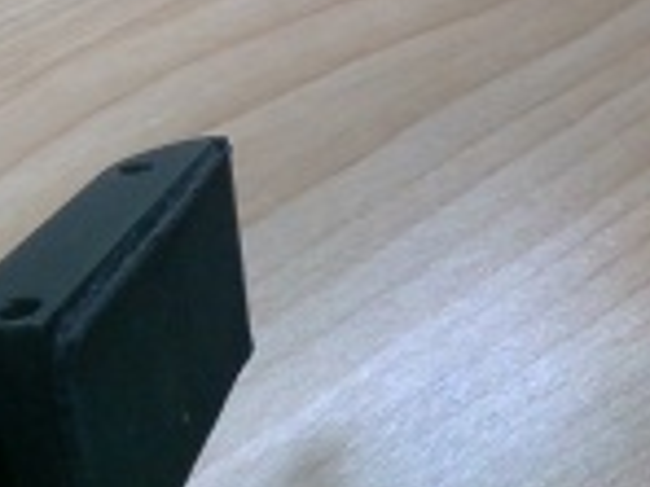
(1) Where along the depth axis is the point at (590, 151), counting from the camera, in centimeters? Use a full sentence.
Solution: The point at (590, 151) sits 14.9 centimeters from the camera.
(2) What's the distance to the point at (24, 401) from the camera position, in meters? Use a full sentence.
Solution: The distance from the camera to the point at (24, 401) is 0.074 meters.
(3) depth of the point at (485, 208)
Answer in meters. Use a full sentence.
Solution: Along the camera's viewing axis, the point at (485, 208) is 0.147 meters out.
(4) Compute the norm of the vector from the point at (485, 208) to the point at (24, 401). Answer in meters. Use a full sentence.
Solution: The segment joining the point at (485, 208) and the point at (24, 401) has a length of 0.088 meters.
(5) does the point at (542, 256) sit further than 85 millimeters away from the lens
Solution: yes
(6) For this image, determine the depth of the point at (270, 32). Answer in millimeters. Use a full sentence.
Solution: The distance from the camera to the point at (270, 32) is 169 millimeters.
